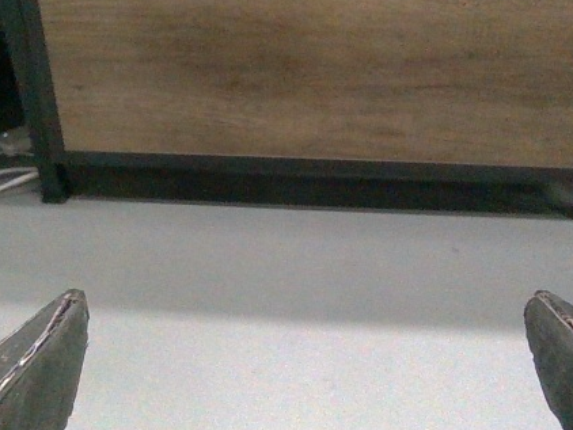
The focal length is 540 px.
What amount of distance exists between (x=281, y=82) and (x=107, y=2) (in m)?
0.30

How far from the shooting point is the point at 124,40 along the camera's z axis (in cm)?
85.1

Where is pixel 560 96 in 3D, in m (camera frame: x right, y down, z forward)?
(0.440, -0.191, 0.882)

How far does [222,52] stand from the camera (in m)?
0.86

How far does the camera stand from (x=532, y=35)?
83.2 centimetres

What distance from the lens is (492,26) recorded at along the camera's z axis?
2.708 feet

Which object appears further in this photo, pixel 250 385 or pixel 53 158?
pixel 53 158

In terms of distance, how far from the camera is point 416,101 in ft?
2.92

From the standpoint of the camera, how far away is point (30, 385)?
0.257 feet

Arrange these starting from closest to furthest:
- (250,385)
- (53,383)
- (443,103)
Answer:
(53,383) → (250,385) → (443,103)

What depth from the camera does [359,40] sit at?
2.754 feet

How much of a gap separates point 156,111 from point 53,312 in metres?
0.87

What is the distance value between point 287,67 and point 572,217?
640 mm

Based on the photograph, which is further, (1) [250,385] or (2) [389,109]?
(2) [389,109]

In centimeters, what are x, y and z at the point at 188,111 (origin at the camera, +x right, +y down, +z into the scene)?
(-16.9, -17.8, 91.5)

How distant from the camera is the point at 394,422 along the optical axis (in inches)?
26.98

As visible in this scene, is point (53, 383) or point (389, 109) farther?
point (389, 109)

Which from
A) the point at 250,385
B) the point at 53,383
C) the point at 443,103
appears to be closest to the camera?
the point at 53,383

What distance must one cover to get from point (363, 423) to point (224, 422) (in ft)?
0.56

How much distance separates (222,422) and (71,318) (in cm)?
63.4

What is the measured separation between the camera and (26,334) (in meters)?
0.08

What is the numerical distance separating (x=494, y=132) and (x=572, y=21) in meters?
0.20

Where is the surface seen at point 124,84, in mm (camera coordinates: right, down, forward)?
(-275, -221, 893)
